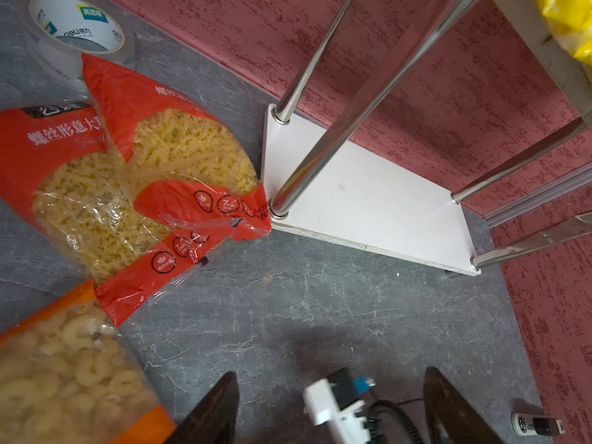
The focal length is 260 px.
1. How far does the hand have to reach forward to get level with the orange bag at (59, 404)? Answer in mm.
69 millimetres
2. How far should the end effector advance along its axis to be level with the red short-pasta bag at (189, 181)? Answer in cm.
17.6 centimetres
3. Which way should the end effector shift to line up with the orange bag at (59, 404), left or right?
left
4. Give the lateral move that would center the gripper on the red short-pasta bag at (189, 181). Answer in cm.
12.7 centimetres to the left
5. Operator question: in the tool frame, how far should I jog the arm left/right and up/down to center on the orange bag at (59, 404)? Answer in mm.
210 millimetres to the left / 116 millimetres down
